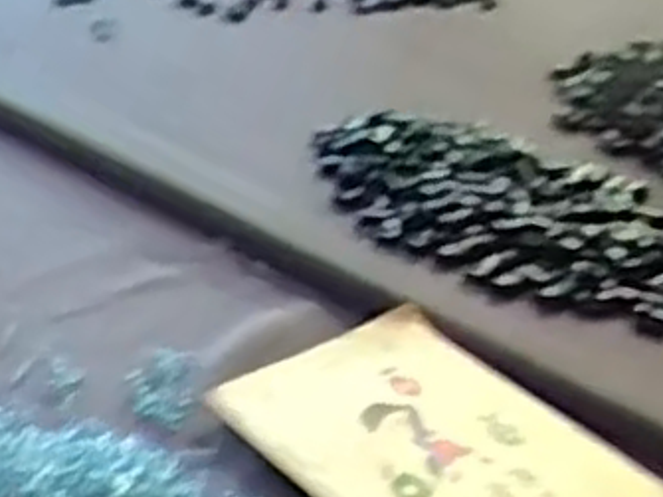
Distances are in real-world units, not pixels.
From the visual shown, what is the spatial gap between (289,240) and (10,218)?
0.179 meters

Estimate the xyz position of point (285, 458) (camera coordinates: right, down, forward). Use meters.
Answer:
(-0.022, 0.102, 0.621)

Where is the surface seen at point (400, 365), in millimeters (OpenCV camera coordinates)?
(36, 62, 690)

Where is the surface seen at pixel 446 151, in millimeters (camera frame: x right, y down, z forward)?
(75, -65, 881)

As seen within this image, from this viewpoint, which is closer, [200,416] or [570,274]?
[200,416]

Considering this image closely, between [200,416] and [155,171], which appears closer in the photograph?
[200,416]

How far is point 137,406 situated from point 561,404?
0.218 metres

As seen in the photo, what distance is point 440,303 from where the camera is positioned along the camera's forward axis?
74.1cm

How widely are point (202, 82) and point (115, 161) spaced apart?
146 mm

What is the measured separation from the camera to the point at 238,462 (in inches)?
24.09

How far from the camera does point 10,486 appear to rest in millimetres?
564

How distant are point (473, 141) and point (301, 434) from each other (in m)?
0.339

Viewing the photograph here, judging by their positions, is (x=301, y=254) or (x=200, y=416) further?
(x=301, y=254)

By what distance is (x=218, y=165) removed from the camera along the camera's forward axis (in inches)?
33.82

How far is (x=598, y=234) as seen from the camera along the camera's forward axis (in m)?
0.819

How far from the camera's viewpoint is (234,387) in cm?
65.3

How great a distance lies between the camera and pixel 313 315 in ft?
2.432

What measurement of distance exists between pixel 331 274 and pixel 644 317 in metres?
0.177

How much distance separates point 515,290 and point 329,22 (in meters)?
0.417

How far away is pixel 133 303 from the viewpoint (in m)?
0.738

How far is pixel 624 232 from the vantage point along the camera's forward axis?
0.829 m
